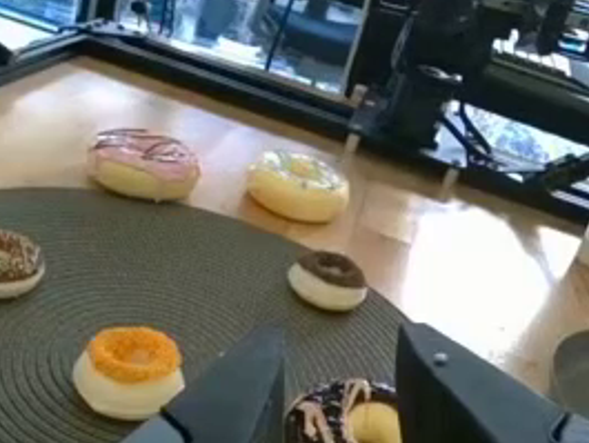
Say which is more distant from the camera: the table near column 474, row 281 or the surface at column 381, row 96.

The surface at column 381, row 96

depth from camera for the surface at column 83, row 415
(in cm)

32.1 cm

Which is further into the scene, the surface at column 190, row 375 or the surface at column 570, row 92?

The surface at column 570, row 92

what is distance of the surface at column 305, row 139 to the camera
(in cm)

76.2 cm

